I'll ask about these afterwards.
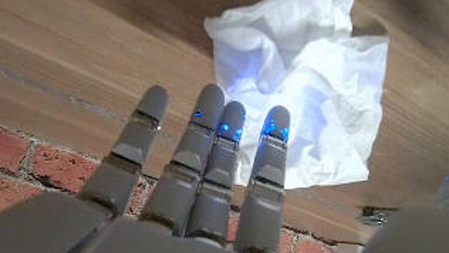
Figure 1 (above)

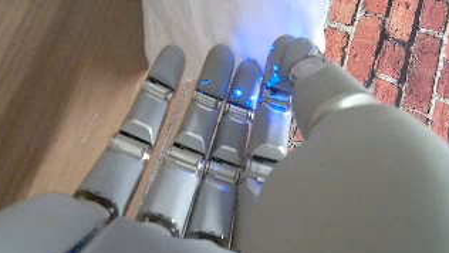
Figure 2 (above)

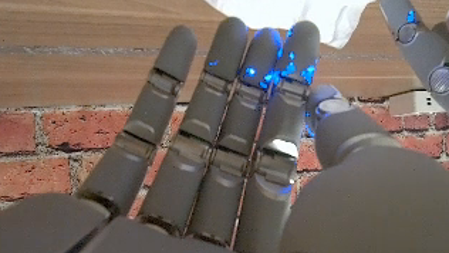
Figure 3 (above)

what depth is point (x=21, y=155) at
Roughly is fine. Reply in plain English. Approximately 50cm.
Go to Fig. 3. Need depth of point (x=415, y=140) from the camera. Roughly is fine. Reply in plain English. Depth: 77cm.
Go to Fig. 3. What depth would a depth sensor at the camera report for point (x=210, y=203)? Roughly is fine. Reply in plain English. Close to 11cm.
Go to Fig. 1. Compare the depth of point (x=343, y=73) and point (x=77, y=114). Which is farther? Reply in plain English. Point (x=77, y=114) is the more distant one.
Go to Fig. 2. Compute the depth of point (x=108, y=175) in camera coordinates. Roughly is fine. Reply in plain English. 11cm from the camera.
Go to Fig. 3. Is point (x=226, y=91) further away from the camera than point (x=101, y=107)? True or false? False.
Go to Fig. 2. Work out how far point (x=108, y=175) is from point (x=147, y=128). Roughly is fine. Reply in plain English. That's roughly 3cm.
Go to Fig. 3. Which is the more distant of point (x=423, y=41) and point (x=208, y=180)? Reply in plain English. Point (x=423, y=41) is more distant.
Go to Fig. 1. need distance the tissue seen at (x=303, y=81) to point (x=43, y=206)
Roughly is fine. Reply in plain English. It's about 11cm.
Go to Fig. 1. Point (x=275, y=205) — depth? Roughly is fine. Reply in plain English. Maybe 12cm.
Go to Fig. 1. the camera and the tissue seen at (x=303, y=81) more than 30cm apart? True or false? False.
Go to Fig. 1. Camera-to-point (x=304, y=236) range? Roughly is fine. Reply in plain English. About 77cm from the camera.
